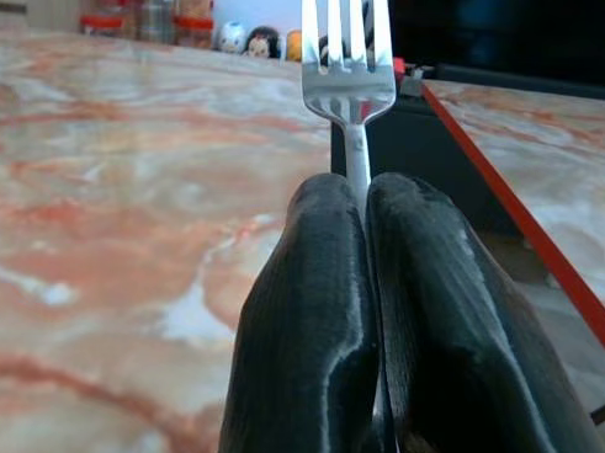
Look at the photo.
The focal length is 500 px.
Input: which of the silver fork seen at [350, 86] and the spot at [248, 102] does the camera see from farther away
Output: The spot at [248, 102], it's more distant.
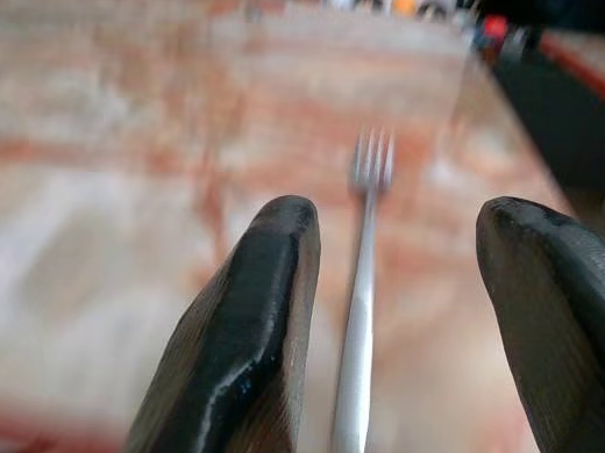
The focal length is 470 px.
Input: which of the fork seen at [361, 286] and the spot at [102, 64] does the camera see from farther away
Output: The spot at [102, 64], it's more distant.
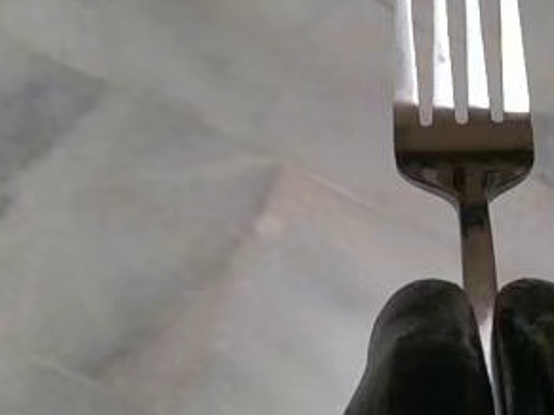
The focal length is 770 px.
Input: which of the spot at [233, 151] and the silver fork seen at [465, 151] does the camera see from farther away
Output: The spot at [233, 151], it's more distant.
